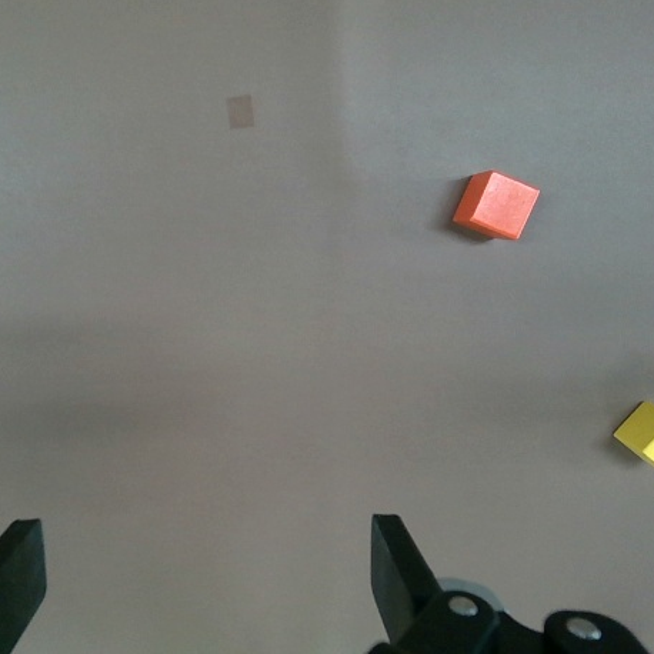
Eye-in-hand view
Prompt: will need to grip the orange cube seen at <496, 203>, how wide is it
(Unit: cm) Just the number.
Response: 6.1

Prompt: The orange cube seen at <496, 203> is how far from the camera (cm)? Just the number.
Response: 49.5

